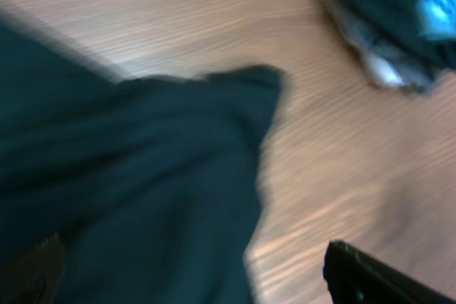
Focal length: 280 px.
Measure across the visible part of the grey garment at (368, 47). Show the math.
Physical size ≈ 14.4 cm
Endpoints: (335, 23), (428, 91)
Size in the image = √((428 − 335)² + (91 − 23)²) = 115 px
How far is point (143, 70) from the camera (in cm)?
24.8
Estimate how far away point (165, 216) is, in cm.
24.6
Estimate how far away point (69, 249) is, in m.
0.219
